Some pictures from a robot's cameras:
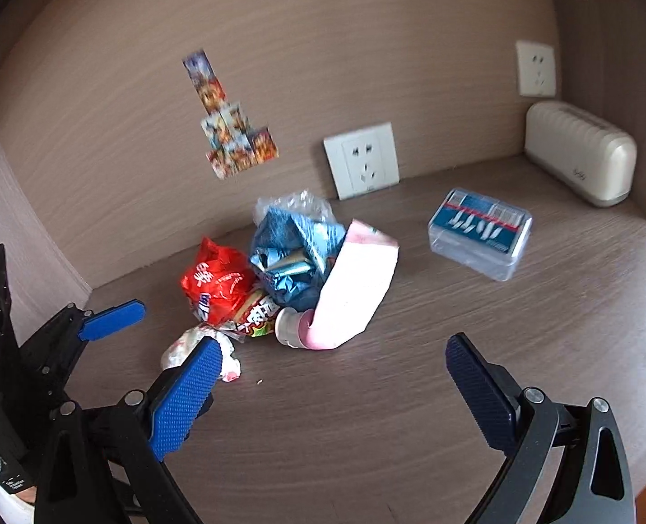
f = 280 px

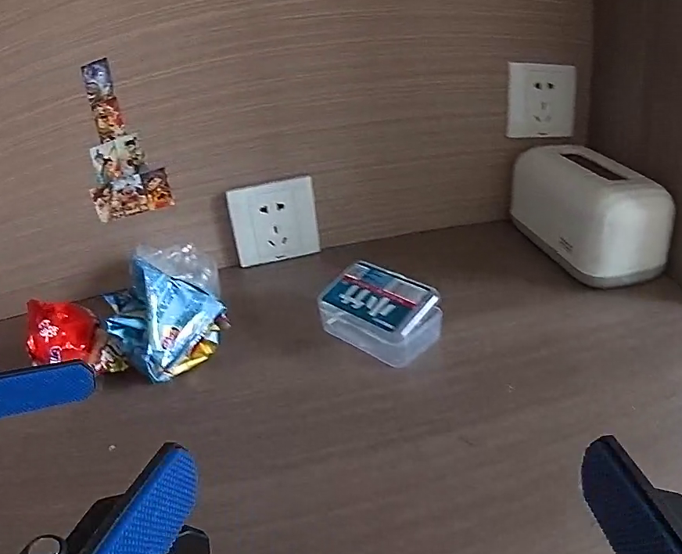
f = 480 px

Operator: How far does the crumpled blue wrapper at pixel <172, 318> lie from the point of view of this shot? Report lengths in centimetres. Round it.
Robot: Approx. 34 cm.
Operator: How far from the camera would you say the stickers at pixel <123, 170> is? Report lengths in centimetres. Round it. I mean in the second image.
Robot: Approx. 43 cm.
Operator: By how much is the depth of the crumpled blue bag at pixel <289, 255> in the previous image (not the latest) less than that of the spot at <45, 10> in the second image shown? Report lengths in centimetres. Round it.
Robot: 13 cm.
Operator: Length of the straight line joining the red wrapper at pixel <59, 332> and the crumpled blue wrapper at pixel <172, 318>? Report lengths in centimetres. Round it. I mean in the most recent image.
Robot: Approx. 10 cm.
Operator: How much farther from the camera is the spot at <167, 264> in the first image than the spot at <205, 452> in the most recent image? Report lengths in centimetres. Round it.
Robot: 9 cm.
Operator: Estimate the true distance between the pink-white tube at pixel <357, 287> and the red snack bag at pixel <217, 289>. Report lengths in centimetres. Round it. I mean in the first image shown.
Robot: Approx. 11 cm.
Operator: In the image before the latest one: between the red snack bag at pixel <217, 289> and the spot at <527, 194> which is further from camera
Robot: The spot at <527, 194>.
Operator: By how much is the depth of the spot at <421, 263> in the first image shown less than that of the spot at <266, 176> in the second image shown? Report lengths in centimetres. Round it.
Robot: 22 cm.
